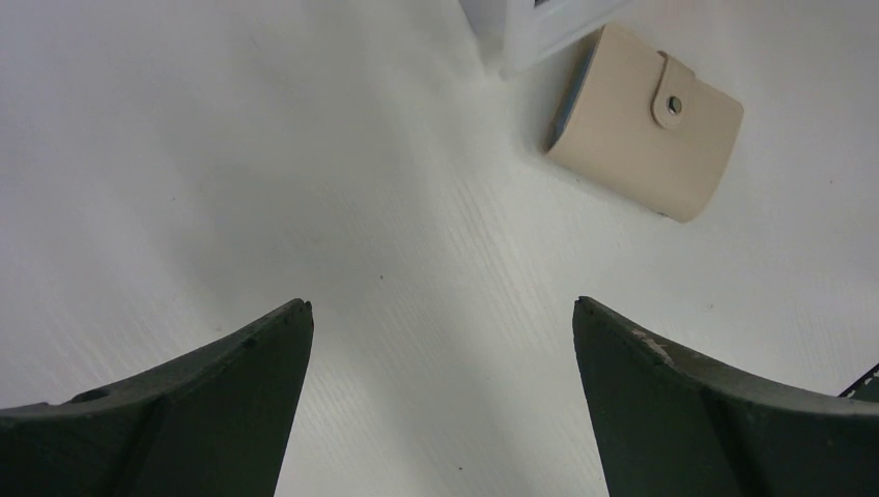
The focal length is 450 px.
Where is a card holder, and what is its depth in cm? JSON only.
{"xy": [645, 129], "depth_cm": 23.2}
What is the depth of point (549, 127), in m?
0.25
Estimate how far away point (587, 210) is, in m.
0.26
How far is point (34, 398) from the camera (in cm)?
19.2
